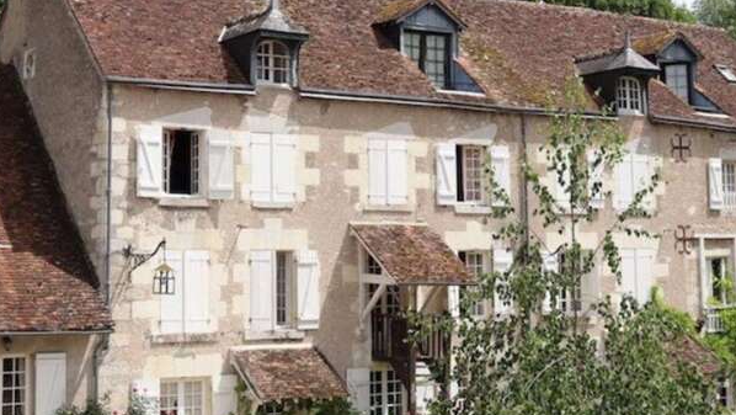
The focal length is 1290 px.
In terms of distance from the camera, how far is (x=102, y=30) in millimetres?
20316

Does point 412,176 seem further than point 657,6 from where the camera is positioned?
No

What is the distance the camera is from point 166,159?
2014 centimetres

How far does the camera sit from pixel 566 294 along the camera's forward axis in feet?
29.4

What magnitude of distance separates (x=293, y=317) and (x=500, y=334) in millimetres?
12212

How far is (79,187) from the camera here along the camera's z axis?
20.0 meters

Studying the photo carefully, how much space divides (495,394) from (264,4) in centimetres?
1523

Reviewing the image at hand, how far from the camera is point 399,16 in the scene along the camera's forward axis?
75.9 feet

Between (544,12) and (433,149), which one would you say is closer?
(433,149)

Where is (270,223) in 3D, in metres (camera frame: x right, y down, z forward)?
(-1.57, 0.25, 20.73)

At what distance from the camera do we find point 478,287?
903 cm

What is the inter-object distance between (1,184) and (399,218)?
6545 mm

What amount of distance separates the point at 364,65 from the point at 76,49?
500cm

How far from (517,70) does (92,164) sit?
8772 millimetres

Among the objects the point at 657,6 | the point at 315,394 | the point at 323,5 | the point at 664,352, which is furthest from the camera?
the point at 657,6

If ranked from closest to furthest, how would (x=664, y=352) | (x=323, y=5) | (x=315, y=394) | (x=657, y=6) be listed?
1. (x=664, y=352)
2. (x=315, y=394)
3. (x=323, y=5)
4. (x=657, y=6)

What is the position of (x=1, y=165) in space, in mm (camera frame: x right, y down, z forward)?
(-5803, -667, 20477)

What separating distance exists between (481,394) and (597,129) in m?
2.28

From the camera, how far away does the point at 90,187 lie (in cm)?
1964

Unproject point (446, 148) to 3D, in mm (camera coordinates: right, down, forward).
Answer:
(1370, -1037, 22561)

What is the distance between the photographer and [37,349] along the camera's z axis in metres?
18.7

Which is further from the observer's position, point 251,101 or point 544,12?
point 544,12

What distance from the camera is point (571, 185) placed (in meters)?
8.81
